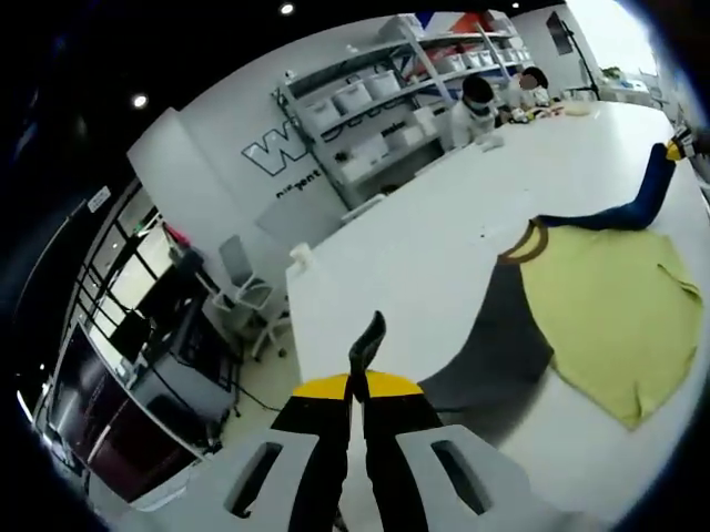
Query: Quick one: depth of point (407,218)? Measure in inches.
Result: 28.3 inches.
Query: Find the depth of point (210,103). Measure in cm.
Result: 171.9 centimeters.
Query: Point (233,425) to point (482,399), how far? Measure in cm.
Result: 193.5 centimeters.
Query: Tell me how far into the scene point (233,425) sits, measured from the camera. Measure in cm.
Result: 134.0 centimeters.
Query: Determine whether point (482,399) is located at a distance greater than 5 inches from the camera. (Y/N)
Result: Y.
